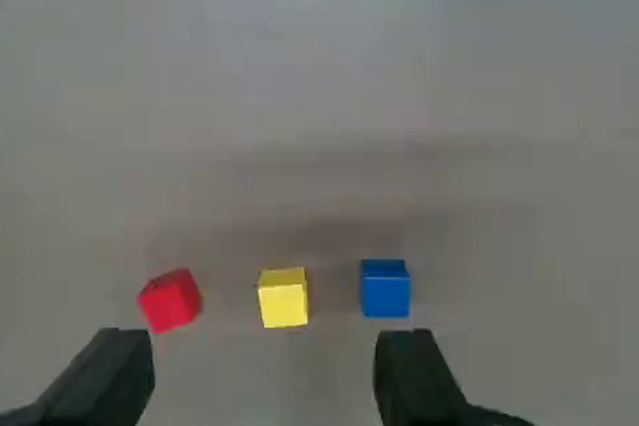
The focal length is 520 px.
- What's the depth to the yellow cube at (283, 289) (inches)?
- ~22.0 inches
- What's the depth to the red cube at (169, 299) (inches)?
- ~22.3 inches
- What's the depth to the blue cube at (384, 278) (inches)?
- ~21.8 inches
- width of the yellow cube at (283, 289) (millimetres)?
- ~53 millimetres
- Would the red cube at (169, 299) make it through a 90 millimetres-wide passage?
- Yes
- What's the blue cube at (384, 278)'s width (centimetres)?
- ~5.1 centimetres
